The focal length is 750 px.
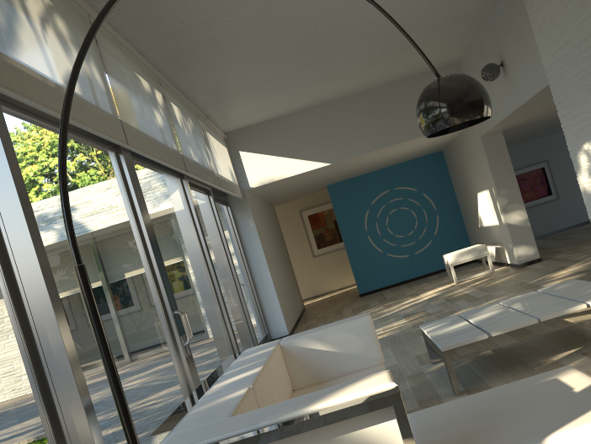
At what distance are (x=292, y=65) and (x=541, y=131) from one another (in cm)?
695

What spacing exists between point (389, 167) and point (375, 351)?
10165 mm

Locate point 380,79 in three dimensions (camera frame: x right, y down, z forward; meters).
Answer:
(1.15, -1.93, 10.16)

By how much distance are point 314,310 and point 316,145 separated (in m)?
4.54

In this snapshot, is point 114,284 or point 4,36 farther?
point 114,284

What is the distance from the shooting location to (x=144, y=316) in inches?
172

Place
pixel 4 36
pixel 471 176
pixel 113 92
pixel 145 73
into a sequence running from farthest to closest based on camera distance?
pixel 471 176, pixel 145 73, pixel 113 92, pixel 4 36

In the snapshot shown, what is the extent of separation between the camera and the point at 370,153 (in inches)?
427

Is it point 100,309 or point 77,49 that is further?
point 77,49

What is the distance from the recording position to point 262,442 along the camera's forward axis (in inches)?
80.9

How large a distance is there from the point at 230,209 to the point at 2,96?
7.34 meters

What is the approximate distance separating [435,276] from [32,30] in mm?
10529

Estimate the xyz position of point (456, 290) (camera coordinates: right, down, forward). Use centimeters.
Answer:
(222, 94, 1013)

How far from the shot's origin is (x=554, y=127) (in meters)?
13.3

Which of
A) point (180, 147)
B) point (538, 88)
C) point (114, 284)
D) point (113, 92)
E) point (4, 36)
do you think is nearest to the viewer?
point (4, 36)

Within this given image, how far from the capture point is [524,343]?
5.29m

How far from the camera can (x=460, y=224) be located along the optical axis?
1391 centimetres

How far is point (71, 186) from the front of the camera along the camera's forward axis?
3.83 meters

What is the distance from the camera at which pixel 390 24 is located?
7566mm

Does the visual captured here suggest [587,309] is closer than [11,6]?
No

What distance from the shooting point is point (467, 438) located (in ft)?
7.61

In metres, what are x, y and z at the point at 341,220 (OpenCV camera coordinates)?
(0.87, -0.03, 14.05)

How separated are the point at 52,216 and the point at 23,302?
55cm
